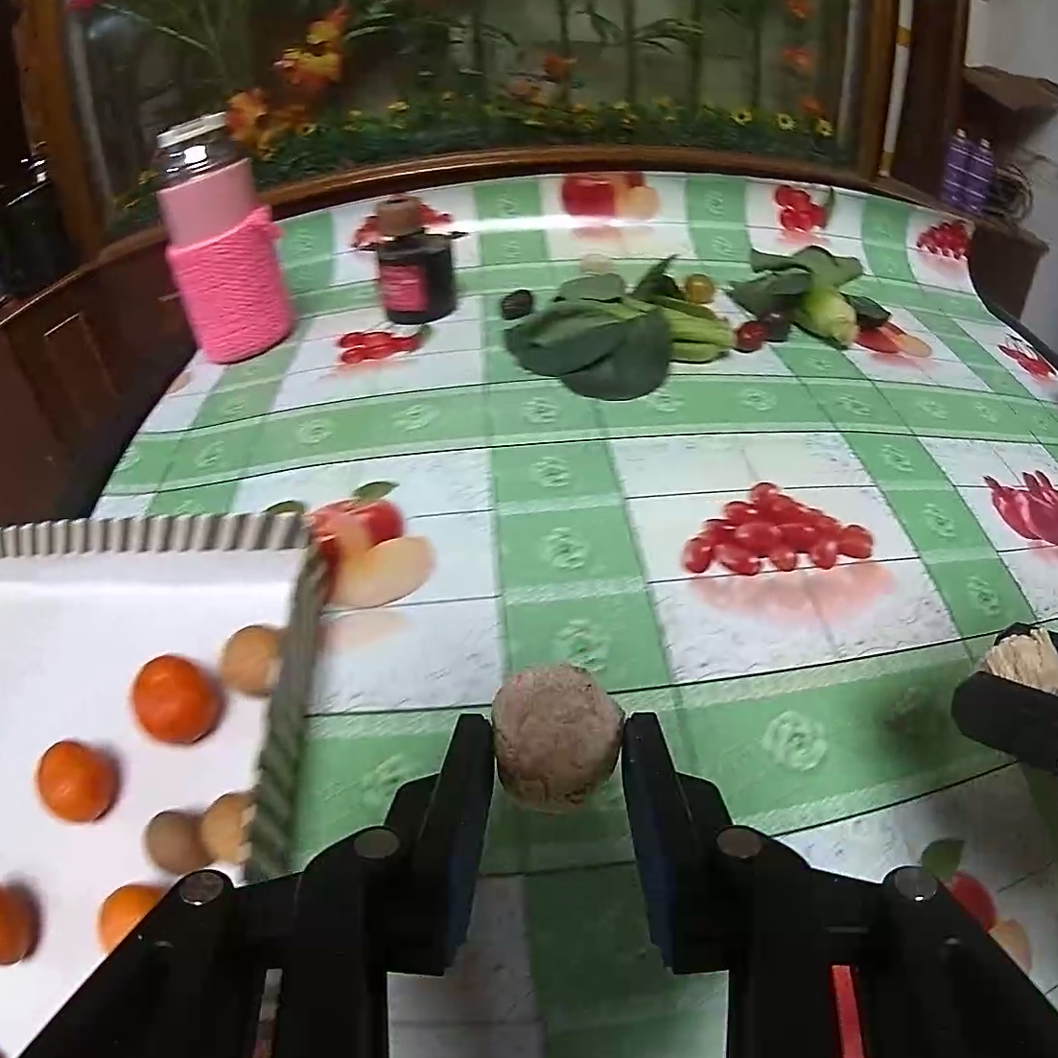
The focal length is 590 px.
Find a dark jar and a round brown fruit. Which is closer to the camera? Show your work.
Dark jar: at (417, 272), depth: about 36.2 cm
Round brown fruit: at (556, 744), depth: about 11.2 cm
Comparison: 11.2 < 36.2
Closer to the camera: round brown fruit
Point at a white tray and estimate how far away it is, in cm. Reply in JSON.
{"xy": [58, 538], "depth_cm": 20.2}
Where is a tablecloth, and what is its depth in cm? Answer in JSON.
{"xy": [787, 469], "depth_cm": 28.1}
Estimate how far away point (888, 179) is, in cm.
112.6
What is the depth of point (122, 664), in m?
0.20
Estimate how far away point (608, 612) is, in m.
0.23
